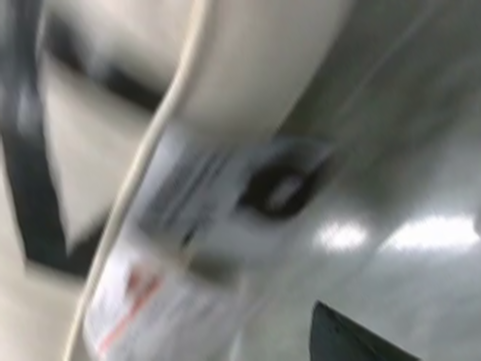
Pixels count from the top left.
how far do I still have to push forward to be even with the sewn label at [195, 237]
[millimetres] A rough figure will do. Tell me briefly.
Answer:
The sewn label at [195, 237] is 16 millimetres ahead.
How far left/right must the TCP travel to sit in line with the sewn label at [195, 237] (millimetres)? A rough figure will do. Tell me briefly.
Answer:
14 millimetres right or so.
